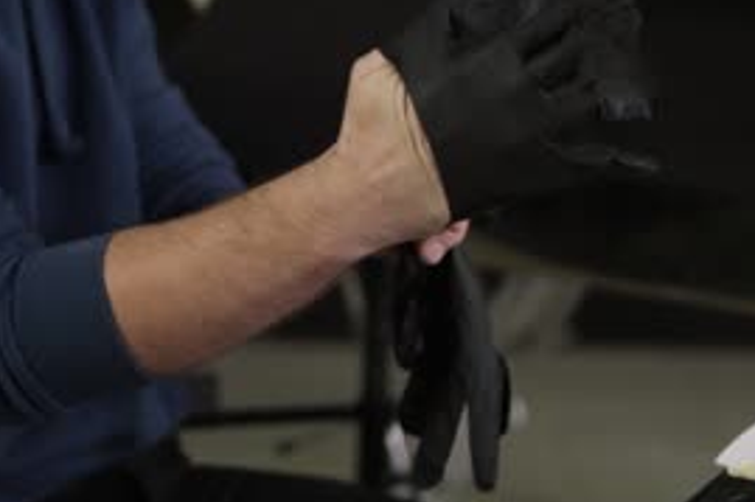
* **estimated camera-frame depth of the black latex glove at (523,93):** 203 cm
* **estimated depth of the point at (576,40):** 203 cm
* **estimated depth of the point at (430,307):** 231 cm
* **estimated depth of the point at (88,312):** 220 cm
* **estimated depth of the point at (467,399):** 224 cm
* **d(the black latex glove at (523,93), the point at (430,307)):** 34 cm
